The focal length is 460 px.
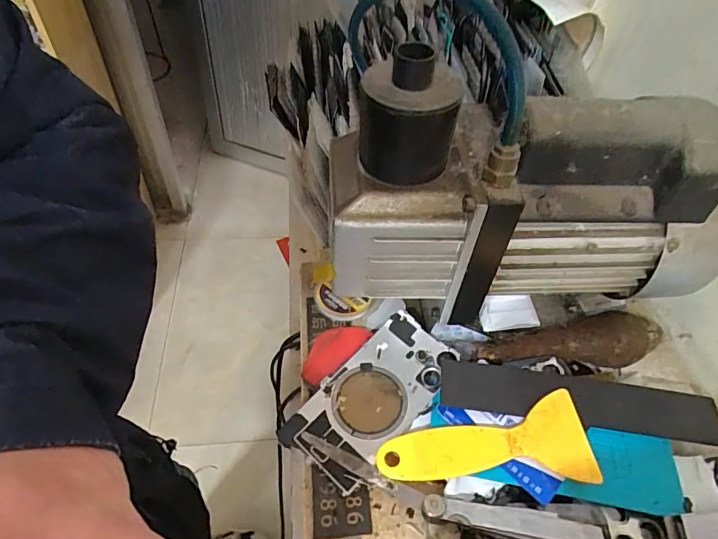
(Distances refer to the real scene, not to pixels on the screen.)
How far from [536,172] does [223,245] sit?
1.678 meters

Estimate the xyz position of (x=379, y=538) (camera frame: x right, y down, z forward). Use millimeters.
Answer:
(13, 162, 281)

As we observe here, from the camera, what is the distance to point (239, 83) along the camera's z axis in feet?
5.185

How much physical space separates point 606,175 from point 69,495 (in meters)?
0.316

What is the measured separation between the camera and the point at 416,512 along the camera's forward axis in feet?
0.950

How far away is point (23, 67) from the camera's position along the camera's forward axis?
0.262 meters

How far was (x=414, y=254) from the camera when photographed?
0.963 feet

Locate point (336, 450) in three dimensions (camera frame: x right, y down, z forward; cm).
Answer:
(-1.5, 12.0, 30.8)

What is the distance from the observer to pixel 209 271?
1.765 metres

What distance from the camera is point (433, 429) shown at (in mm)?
311

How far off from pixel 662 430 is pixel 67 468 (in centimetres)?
34.7

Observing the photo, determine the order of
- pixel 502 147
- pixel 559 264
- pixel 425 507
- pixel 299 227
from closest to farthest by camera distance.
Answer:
pixel 502 147
pixel 425 507
pixel 559 264
pixel 299 227

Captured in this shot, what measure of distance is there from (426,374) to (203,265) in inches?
61.69

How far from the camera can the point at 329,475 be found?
300 mm

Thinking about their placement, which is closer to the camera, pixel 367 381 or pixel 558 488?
pixel 558 488

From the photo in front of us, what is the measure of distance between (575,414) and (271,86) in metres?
0.641

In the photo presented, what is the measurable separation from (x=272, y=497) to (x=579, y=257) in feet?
3.907

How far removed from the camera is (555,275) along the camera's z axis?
318 mm

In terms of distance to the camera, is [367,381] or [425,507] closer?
[425,507]

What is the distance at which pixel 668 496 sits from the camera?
29.3 cm

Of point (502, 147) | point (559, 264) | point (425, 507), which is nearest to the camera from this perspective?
point (502, 147)

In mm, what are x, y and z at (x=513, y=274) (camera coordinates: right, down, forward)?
(105, 3, 313)

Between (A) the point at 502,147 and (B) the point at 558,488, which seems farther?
(B) the point at 558,488
